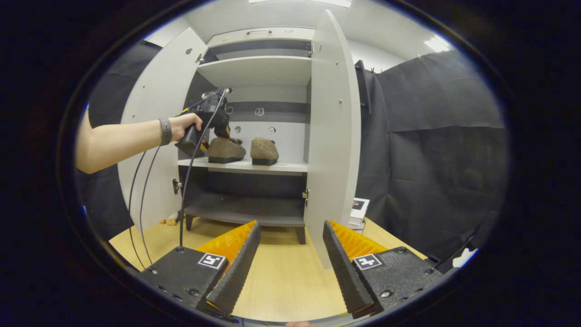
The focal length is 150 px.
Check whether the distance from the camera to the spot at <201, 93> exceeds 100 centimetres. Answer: no
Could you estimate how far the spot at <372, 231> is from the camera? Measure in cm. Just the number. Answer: 53.5
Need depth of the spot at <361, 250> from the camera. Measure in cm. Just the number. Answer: 7.9
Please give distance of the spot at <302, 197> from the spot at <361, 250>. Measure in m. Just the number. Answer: 0.548
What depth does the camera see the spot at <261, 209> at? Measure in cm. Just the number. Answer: 49.0
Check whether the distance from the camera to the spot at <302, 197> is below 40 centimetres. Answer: no
